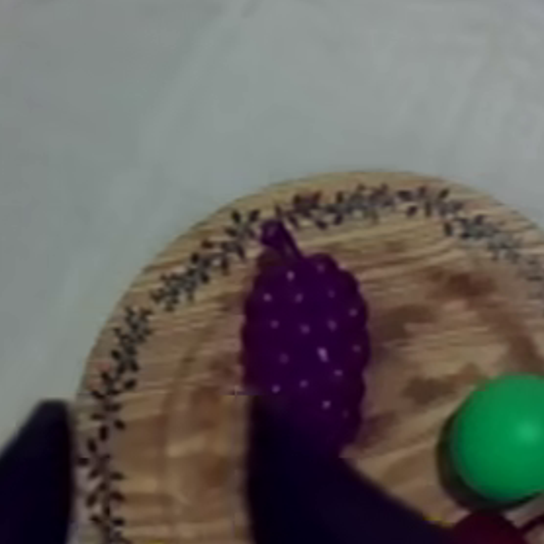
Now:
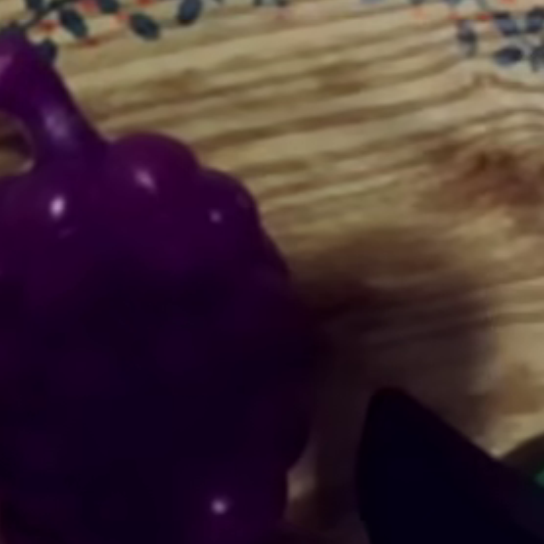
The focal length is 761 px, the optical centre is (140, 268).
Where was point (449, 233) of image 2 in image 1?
[439, 307]
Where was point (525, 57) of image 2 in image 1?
[472, 235]
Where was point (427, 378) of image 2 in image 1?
[429, 367]
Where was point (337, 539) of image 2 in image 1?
[390, 436]
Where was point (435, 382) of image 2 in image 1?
[433, 369]
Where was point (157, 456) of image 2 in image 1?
[318, 345]
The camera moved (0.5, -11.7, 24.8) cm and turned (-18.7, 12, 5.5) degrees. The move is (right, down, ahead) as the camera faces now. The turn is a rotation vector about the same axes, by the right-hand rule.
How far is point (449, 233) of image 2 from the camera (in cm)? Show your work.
In image 1: (439, 307)
Lens distortion: too large to triangulate
Depth ≈ 16.7 cm
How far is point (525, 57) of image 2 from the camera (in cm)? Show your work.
In image 1: (472, 235)
Lens distortion: too large to triangulate
Depth ≈ 15.7 cm
